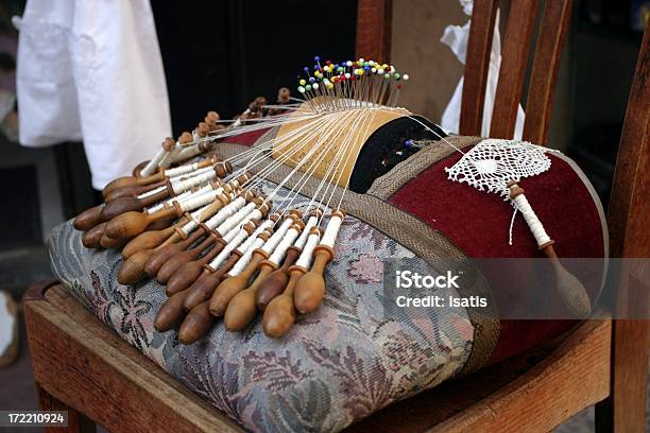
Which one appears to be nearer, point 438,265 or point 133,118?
point 438,265

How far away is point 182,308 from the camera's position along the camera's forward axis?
25.4 inches

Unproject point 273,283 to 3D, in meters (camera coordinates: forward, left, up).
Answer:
(0.61, 0.04, -0.05)

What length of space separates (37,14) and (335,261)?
0.85 metres

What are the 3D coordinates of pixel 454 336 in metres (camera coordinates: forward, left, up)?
(0.63, -0.10, -0.10)

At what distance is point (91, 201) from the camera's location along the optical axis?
5.55 feet

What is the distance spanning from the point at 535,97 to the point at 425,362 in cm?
40

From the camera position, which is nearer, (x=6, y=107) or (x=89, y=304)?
(x=89, y=304)

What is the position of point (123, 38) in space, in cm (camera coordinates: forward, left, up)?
(119, 30, 27)

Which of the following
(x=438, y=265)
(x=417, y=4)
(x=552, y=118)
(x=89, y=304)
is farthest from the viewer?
(x=552, y=118)

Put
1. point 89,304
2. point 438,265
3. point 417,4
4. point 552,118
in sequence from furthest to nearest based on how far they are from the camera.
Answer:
point 552,118
point 417,4
point 89,304
point 438,265

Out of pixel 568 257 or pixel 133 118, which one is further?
pixel 133 118

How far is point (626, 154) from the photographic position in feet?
2.47

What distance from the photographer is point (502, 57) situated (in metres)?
0.91

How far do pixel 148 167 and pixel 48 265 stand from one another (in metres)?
1.10

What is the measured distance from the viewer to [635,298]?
77 cm

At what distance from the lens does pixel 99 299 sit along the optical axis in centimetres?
77

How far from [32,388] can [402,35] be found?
100cm

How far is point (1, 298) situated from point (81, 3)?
2.68 ft

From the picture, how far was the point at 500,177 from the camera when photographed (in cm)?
69

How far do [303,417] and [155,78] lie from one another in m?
0.82

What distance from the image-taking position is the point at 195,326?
62cm

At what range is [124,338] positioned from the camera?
749 millimetres
